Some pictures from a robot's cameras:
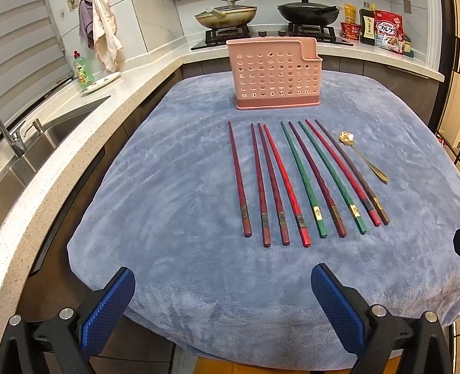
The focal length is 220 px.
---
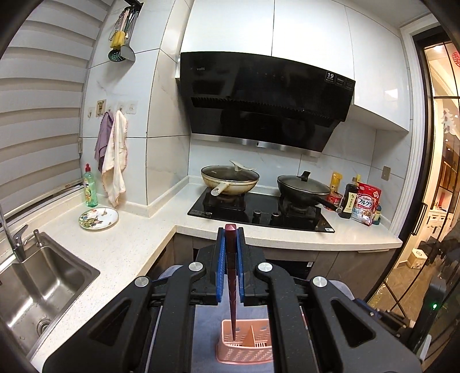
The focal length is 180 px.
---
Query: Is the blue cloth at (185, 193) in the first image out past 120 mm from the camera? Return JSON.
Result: {"value": true}
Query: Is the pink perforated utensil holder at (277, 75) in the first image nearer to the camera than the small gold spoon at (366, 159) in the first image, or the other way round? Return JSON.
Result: {"value": "small gold spoon"}
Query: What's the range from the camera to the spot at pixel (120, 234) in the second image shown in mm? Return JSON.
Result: {"value_mm": 576}
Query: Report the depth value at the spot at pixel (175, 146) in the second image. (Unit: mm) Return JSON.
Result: {"value_mm": 962}
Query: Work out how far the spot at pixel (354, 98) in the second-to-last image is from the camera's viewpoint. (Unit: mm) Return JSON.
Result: {"value_mm": 440}
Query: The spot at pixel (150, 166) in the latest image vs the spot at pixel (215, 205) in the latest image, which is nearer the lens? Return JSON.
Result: {"value": "spot at pixel (150, 166) in the latest image"}
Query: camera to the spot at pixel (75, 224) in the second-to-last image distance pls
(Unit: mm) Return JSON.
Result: {"value_mm": 312}
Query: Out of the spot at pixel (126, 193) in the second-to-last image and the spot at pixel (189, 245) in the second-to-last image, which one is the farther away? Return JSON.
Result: {"value": "spot at pixel (126, 193) in the second-to-last image"}
